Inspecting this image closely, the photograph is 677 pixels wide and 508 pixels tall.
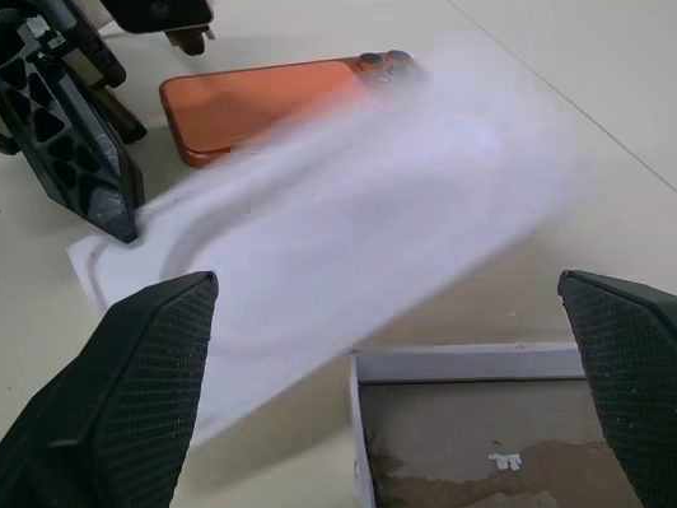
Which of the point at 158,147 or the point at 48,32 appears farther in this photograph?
the point at 158,147

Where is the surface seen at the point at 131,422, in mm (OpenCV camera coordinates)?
(-26, 22, 64)

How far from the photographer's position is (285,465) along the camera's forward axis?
15.9cm

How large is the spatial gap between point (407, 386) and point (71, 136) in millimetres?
145

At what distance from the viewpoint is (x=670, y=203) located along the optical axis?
26.4cm

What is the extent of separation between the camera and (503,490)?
160 millimetres

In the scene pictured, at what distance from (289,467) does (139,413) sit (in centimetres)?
10.4

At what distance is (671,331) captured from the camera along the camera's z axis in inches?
2.72

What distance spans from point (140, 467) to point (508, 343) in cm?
15.5

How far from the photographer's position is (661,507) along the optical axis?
70 millimetres

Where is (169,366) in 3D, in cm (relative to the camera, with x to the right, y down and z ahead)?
(-2.6, 1.7, 7.6)

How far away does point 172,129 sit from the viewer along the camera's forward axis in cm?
26.3

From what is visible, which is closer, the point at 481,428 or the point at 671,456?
the point at 671,456

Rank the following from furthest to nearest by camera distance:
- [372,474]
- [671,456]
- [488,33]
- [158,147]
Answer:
[488,33]
[158,147]
[372,474]
[671,456]

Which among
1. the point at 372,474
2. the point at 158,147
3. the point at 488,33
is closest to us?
the point at 372,474

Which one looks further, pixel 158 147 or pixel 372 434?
pixel 158 147

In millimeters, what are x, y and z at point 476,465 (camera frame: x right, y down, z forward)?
(46, 70, 165)

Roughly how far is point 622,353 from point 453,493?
0.099m

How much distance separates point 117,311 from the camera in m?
0.075

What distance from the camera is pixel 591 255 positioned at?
0.223m

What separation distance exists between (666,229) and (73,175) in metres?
0.267

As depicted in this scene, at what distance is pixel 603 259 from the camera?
0.224 m
